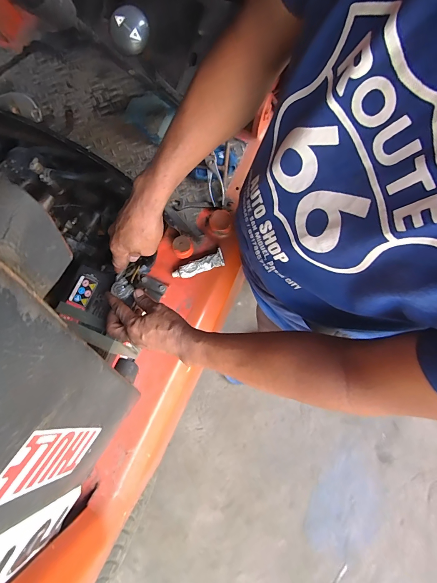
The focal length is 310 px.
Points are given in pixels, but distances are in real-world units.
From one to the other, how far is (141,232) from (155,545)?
4.051ft

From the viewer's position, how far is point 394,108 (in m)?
0.184

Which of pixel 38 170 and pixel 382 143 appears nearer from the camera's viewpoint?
pixel 382 143

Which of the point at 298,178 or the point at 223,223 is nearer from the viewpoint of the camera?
the point at 298,178

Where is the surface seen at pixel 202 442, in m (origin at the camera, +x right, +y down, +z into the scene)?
(-0.067, 0.572, 1.245)

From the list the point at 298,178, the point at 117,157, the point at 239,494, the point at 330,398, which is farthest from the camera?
the point at 239,494

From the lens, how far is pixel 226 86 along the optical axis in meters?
0.337

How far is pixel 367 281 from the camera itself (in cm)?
26.3

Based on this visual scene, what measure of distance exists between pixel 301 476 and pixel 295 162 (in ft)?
4.127

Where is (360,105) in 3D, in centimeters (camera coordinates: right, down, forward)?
(9.3, -12.3, 19.8)

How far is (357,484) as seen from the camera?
1.215 m

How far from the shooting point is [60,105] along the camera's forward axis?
2.594ft

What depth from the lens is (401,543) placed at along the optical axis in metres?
1.201

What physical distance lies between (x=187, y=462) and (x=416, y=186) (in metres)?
1.277

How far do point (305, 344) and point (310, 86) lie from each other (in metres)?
0.260

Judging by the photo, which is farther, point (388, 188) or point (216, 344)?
point (216, 344)

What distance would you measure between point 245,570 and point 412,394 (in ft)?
4.182

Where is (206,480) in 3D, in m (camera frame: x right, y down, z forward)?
(-0.049, 0.694, 1.216)

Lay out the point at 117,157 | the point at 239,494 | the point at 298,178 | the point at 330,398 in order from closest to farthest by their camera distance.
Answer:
the point at 298,178 < the point at 330,398 < the point at 117,157 < the point at 239,494

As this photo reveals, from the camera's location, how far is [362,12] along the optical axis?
0.176 metres

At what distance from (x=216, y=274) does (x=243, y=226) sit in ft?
1.277

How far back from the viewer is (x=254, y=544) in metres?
1.188

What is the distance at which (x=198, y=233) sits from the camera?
0.779 meters
